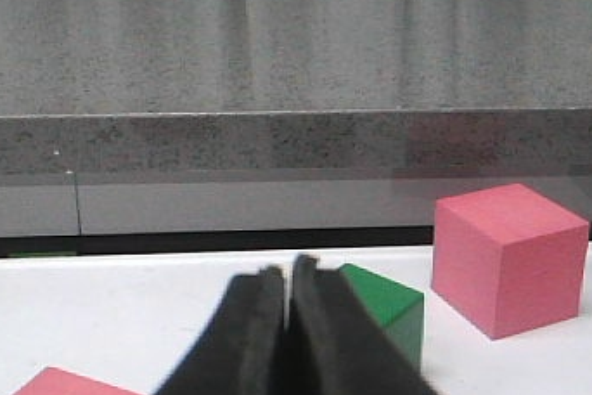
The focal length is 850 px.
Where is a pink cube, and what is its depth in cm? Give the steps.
Location: (509, 246)
Opposite edges: (433, 257), (583, 265)
Span in pixels = √((583 − 433)² + (265 − 257)²) = 150 px
Actual span ≈ 8.4 cm
Depth = focal length × actual span ÷ span in pixels = 850 × 8.4 ÷ 150 = 47.6 cm
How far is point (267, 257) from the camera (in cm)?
55.6
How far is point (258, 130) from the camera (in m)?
0.537
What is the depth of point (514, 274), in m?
0.460
